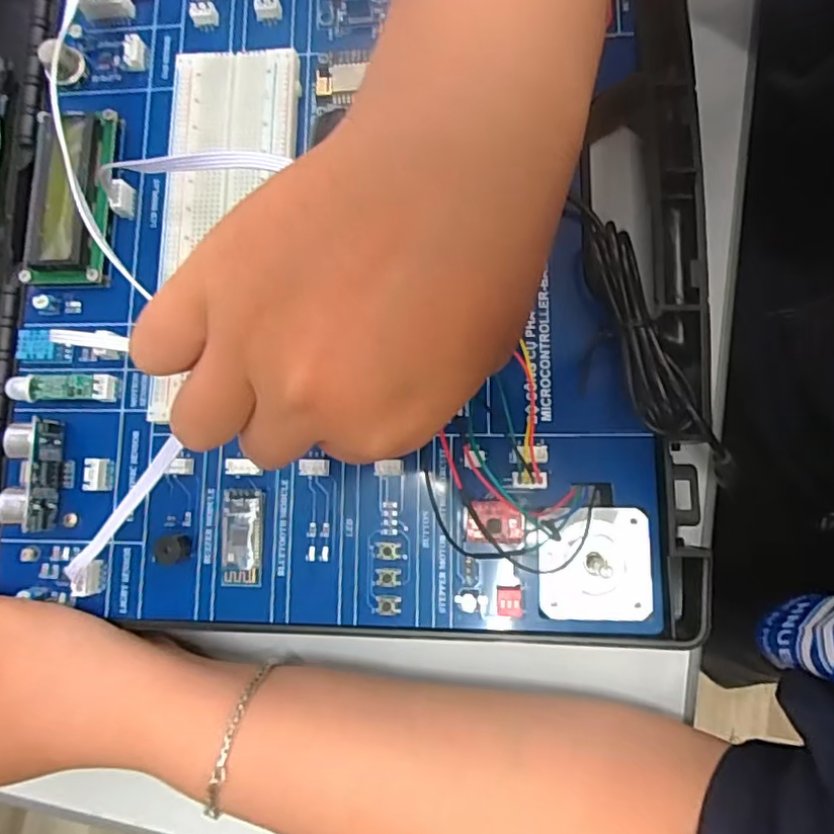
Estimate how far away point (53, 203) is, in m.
0.26
